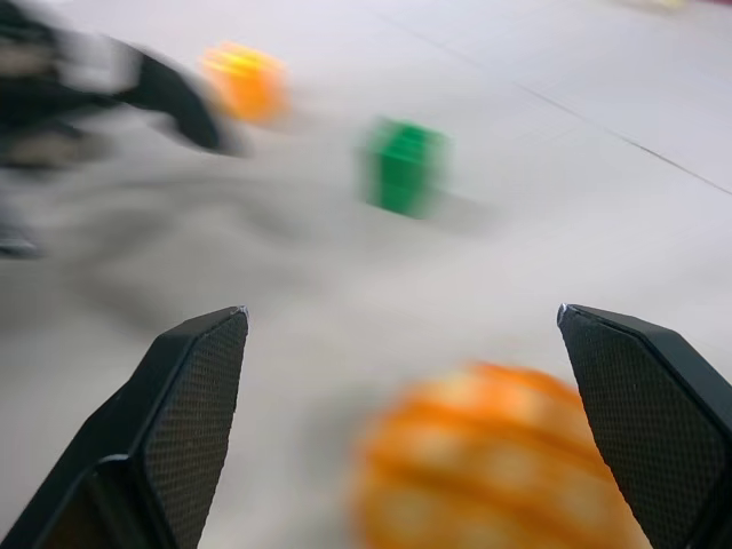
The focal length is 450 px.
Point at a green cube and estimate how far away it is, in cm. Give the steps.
Position in the image: (403, 149)
Edge pixels: (396, 212), (407, 122)
Span in the image = √((407 - 396)² + (212 - 122)²) = 91 px
Real span ≈ 4.9 cm
Distance from the camera = focal length × real span / span in the image = 450 × 4.9 / 91 = 24.2 cm
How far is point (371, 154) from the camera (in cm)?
23.6
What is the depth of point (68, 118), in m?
0.191
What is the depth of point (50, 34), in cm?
18.0
